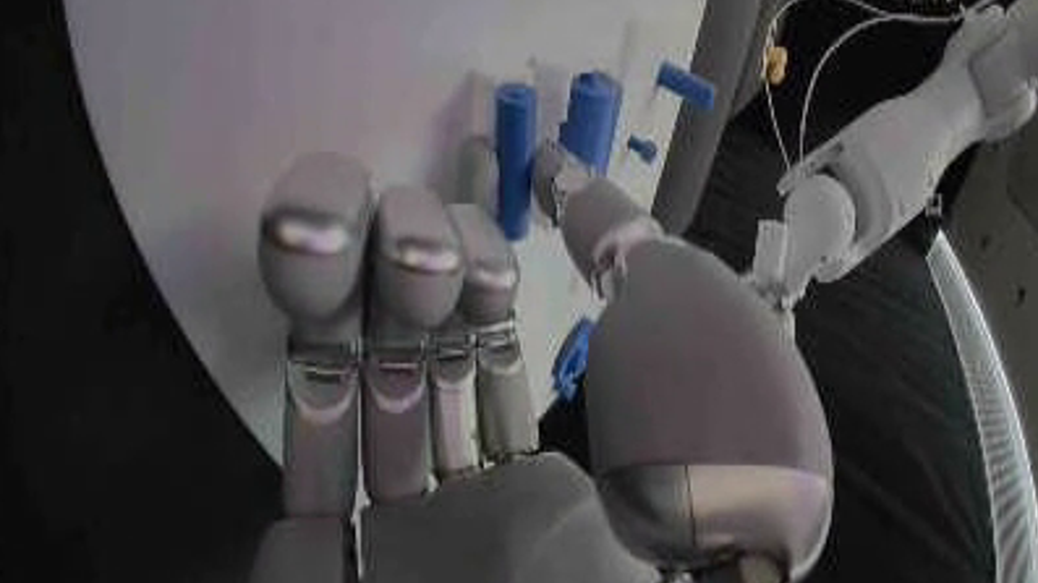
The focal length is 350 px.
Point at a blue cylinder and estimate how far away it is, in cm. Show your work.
Position in the image: (586, 132)
Opposite edges: (568, 115), (615, 124)
Apparent size = sqrt((615 - 568)^2 + (124 - 115)^2) = 48 px
Physical size ≈ 2.1 cm
Depth = focal length * physical size / apparent size = 350 * 2.1 / 48 = 15.3 cm
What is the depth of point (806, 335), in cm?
122.8
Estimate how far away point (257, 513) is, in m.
0.120
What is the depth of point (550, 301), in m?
0.267
